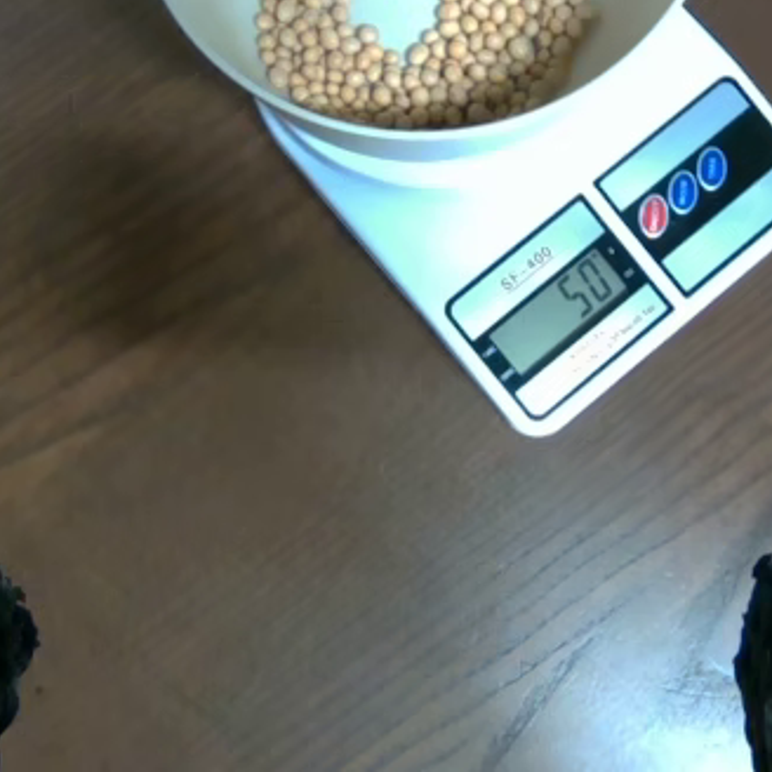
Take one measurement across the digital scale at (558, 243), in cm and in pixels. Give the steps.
Real span: about 15.4 cm
Edge pixels: (394, 280), (699, 25)
Span in pixels = sqrt((699 - 394)^2 + (280 - 25)^2) = 398 px
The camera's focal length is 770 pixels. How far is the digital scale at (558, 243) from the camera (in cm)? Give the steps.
Distance = focal length * real span / span in pixels = 770 * 15.4 / 398 = 29.8 cm
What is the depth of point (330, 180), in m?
0.288
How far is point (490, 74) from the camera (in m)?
0.271
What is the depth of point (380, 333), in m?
0.305
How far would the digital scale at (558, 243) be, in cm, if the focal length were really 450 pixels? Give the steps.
Distance = focal length * real span / span in pixels = 450 * 15.4 / 398 = 17.4 cm
